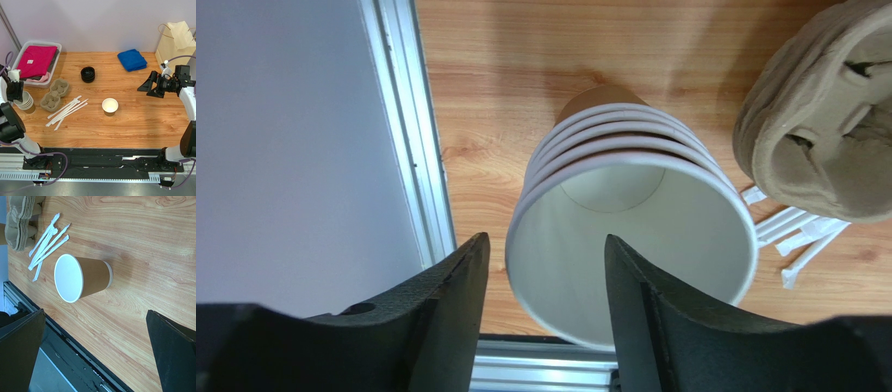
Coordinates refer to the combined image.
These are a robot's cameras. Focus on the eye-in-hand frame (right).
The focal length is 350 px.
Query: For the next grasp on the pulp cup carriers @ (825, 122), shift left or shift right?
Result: Right.
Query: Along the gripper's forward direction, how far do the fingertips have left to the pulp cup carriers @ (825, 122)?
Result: 3.6 in.
